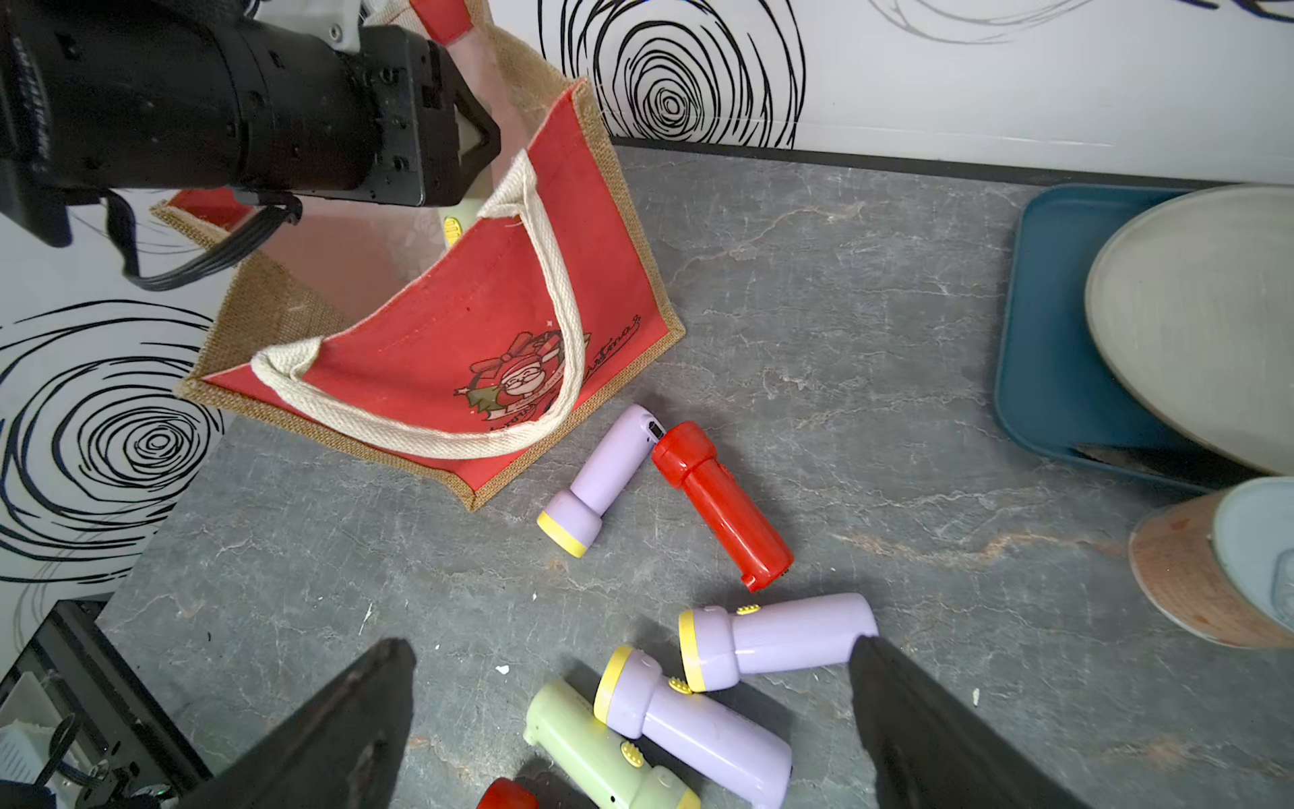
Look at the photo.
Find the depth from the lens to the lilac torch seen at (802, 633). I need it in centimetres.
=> The distance from the camera to the lilac torch seen at (802, 633) is 28.2 centimetres.
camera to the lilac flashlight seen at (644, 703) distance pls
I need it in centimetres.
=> From the look of it, the lilac flashlight seen at (644, 703) is 28.6 centimetres from the camera.
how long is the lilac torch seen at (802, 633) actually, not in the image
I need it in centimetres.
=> The maximum extent of the lilac torch seen at (802, 633) is roughly 12.1 centimetres.
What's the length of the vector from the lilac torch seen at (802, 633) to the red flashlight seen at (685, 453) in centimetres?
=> The real-world distance between the lilac torch seen at (802, 633) and the red flashlight seen at (685, 453) is approximately 13.2 centimetres.
